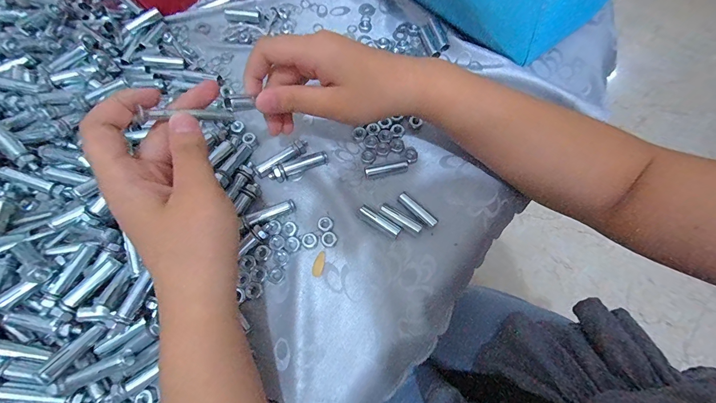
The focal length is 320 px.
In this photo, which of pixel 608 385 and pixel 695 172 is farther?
pixel 608 385

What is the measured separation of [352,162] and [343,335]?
5.96 inches

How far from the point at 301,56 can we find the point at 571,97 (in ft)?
0.85

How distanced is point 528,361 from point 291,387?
0.945 ft

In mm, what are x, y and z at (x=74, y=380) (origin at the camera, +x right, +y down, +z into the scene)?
(-199, 126, 223)

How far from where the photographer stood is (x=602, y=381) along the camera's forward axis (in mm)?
327

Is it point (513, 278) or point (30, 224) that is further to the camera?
point (513, 278)

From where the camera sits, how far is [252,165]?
0.945 feet

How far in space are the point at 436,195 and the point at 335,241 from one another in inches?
3.92

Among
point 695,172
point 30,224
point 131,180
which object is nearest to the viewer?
point 131,180

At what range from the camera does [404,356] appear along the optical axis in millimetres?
252

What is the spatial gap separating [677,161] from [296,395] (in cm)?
34.0

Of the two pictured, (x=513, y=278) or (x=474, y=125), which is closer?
(x=474, y=125)

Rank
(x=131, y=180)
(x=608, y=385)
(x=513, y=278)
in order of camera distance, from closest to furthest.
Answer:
(x=131, y=180), (x=608, y=385), (x=513, y=278)

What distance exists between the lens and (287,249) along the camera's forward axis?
0.883 ft

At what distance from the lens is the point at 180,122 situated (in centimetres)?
18.9

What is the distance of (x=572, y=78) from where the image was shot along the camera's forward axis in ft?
1.08

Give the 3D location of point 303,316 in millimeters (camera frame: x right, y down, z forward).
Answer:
(-43, 91, 253)

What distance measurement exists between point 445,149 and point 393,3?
20.1 cm

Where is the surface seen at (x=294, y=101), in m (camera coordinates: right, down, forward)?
(-0.045, -0.070, 0.223)

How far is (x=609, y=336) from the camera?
36.7cm

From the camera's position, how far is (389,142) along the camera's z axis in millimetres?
302

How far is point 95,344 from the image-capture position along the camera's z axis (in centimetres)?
23.7
